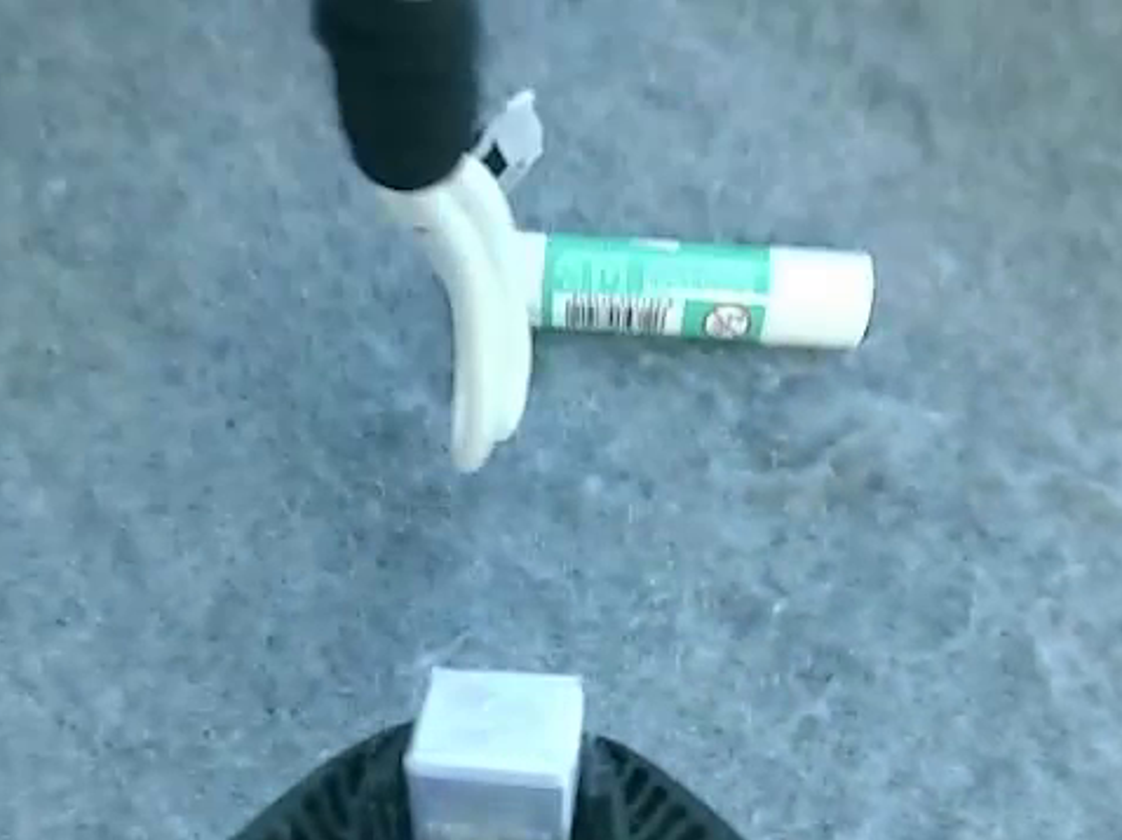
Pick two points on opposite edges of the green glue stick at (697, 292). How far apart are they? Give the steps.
Actual size ≈ 2.0 cm
Edge pixels: (695, 339), (700, 243)
Size in the image = √((700 - 695)² + (339 - 243)²) = 96 px
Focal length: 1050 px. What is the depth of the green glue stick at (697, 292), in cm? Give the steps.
Distance from the camera = focal length × actual size / size in the image = 1050 × 2.0 / 96 = 21.9 cm
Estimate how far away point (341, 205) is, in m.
0.24
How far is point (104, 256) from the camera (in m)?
0.24
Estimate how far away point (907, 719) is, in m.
0.22
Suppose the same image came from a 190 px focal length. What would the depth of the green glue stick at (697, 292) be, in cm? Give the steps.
Distance from the camera = focal length × actual size / size in the image = 190 × 2.0 / 96 = 4.0 cm
